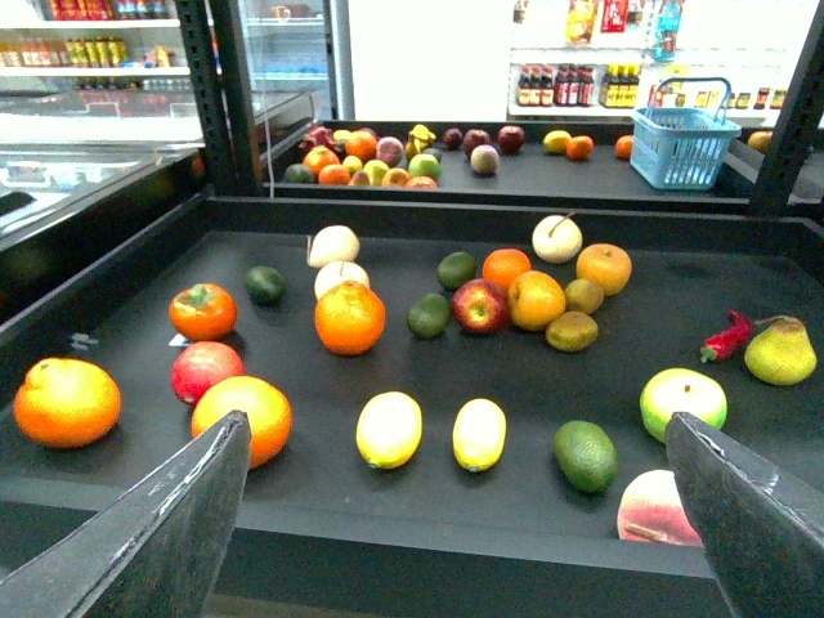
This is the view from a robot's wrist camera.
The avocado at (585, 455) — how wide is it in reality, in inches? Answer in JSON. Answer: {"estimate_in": 2.3}
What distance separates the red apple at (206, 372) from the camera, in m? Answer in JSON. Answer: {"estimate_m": 0.591}
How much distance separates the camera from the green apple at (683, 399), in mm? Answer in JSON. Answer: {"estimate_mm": 543}
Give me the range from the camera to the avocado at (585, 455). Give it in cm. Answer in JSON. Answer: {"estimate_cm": 49.6}
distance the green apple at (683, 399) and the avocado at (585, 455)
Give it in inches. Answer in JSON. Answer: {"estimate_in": 5.4}
